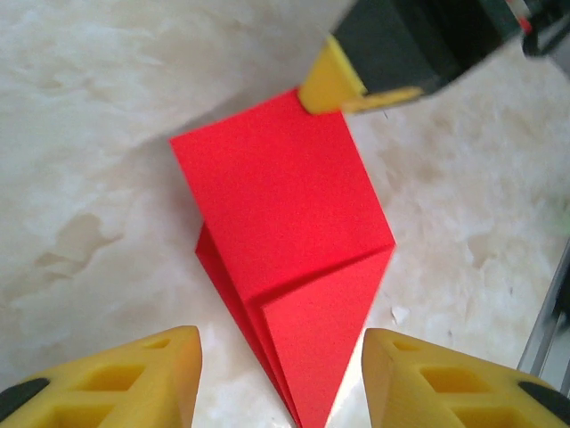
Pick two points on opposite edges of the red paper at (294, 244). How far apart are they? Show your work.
True size ≈ 15.7 cm
Edges: (240, 114), (346, 367)
Size in pixels = √((346 − 240)² + (367 − 114)²) = 274 px
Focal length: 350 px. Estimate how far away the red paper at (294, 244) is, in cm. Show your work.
Distance from the camera = focal length × true size ÷ size in pixels = 350 × 15.7 ÷ 274 = 20.1 cm
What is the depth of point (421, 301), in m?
0.26
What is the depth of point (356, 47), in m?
0.17
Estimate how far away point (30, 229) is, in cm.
19.2
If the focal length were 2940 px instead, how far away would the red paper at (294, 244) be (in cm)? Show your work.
Distance from the camera = focal length × true size ÷ size in pixels = 2940 × 15.7 ÷ 274 = 168.5 cm
